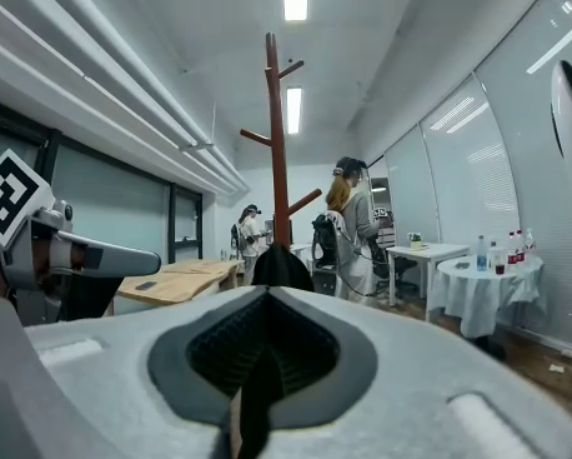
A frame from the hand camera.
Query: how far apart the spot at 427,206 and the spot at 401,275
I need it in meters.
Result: Around 1.20 meters.
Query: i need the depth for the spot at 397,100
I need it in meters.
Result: Around 2.54 meters.
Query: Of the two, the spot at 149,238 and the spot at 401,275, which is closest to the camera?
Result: The spot at 149,238.
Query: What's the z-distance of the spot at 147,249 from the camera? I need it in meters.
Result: Around 2.15 meters.
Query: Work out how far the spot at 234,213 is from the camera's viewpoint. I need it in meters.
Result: Around 4.58 meters.
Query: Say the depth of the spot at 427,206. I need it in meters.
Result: Around 2.45 meters.
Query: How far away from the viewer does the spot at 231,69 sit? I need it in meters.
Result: Around 2.11 meters.
